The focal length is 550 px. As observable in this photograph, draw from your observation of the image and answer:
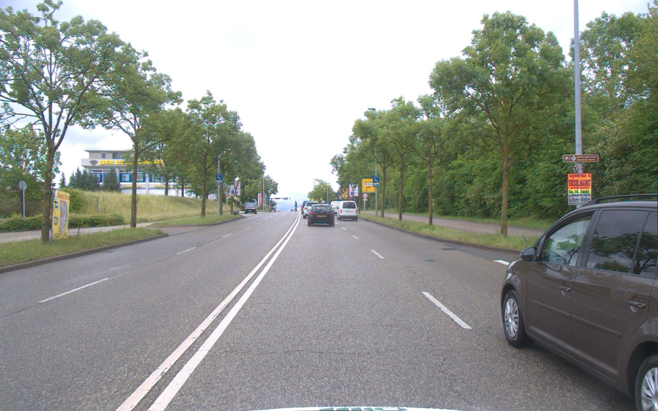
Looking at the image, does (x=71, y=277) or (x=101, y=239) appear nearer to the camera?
(x=71, y=277)

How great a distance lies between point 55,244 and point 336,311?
15.0m

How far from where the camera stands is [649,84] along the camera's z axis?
746 inches

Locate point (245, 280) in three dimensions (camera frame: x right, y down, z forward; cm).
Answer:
(-176, 148, 1095)

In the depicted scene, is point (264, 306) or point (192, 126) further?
point (192, 126)

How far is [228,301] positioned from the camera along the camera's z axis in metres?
8.62

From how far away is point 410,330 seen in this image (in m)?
6.90

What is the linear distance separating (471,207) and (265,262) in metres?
34.1

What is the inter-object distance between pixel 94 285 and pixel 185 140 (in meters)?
35.3

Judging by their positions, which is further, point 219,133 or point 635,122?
point 219,133

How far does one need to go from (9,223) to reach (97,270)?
24.1 metres

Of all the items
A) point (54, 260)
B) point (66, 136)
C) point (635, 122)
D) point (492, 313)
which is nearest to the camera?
point (492, 313)

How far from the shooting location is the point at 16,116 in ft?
63.7

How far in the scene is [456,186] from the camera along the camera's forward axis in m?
49.6

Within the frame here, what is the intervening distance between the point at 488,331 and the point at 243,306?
3.59 metres

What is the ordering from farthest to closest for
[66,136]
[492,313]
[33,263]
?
[66,136] → [33,263] → [492,313]

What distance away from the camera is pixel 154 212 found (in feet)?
181

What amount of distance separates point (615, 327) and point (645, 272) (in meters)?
0.45

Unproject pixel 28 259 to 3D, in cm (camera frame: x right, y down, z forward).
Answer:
(-853, 151, 1544)

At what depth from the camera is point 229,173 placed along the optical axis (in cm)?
6030

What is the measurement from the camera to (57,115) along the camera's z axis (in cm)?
1987

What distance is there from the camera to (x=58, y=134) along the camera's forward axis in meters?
20.6

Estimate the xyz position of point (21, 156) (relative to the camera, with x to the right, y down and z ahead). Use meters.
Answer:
(-21.02, -2.95, 37.17)
